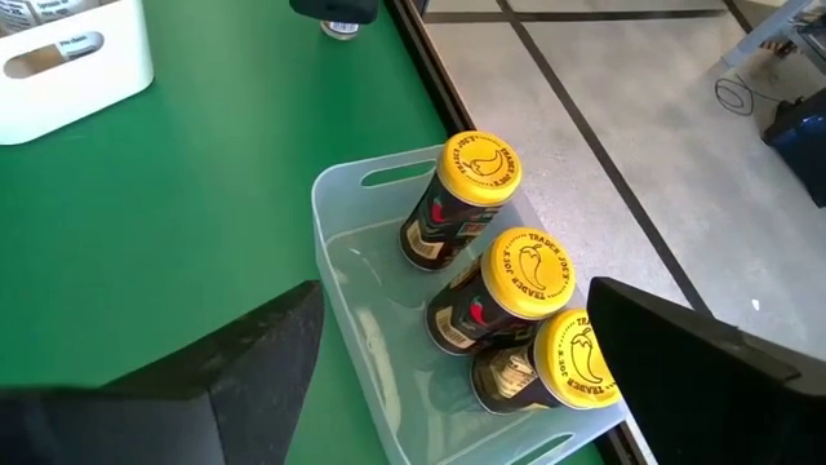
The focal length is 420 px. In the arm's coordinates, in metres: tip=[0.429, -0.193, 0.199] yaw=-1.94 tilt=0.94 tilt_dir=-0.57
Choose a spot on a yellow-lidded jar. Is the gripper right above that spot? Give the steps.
Yellow-lidded jar: at (474, 182)
Spot straight below the gripper: (347, 411)
Offset right in the image: about 0.049 m
Offset up in the image: about 0.110 m
Image right, in the arm's axes = (cos(yaw), sin(yaw)) = (cos(-1.94), sin(-1.94)) = (-0.361, -0.933)
Image up, in the arm's axes = (-sin(yaw), cos(yaw)) = (0.933, -0.361)
Move = offset right * image right + offset up * image up = 0.049 * (-0.361, -0.933) + 0.110 * (0.933, -0.361) = (0.085, -0.085) m
New position = tip + move = (0.429, -0.193) + (0.085, -0.085) = (0.514, -0.278) m
Length of the move = sqrt(0.085^2 + (-0.085)^2) = 0.120 m
Lined up (within 0.02 m)? 0.120 >= 0.02, so no
